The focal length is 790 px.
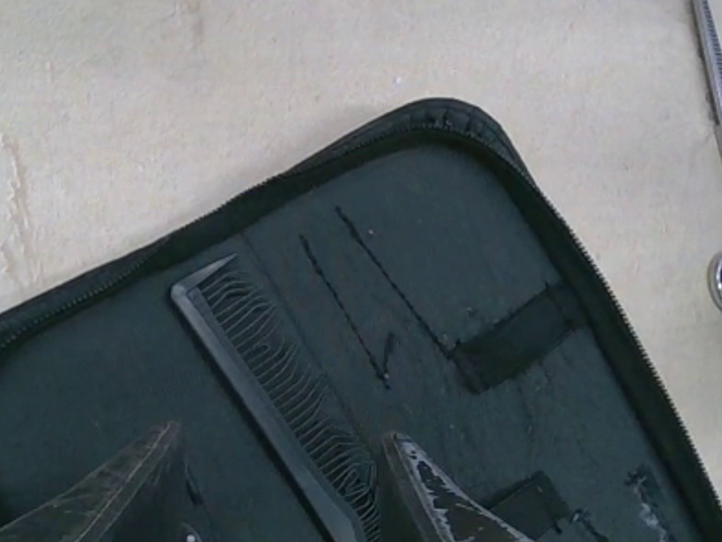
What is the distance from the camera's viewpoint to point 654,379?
260 millimetres

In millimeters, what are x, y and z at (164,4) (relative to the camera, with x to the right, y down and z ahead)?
(-64, -85, 256)

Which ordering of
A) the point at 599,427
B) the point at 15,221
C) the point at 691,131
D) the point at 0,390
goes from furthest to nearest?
the point at 691,131 > the point at 599,427 > the point at 15,221 > the point at 0,390

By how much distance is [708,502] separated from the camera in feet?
0.823

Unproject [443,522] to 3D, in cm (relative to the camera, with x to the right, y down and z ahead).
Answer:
(1.0, 3.1, 9.6)

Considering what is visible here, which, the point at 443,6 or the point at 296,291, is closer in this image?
the point at 296,291

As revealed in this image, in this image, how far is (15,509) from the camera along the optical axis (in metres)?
0.193

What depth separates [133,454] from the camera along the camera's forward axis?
0.123 meters

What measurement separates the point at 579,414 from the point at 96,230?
165 millimetres

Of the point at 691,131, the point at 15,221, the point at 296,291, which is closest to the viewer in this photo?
the point at 15,221

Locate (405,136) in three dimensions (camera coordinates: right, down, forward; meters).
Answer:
(0.013, -0.041, 0.249)

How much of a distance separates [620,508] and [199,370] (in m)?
0.143

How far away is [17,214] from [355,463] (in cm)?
12.2

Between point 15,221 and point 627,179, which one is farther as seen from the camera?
point 627,179

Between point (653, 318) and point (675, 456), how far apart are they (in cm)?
6.4

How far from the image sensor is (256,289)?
0.235 metres

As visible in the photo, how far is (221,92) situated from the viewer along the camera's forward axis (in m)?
0.256

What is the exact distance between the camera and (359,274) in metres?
0.249

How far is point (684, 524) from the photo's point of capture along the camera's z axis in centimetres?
25.6

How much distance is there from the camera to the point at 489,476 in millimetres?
248

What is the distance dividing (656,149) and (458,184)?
0.114m

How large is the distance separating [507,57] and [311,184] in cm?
10.7

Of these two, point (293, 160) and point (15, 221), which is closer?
point (15, 221)
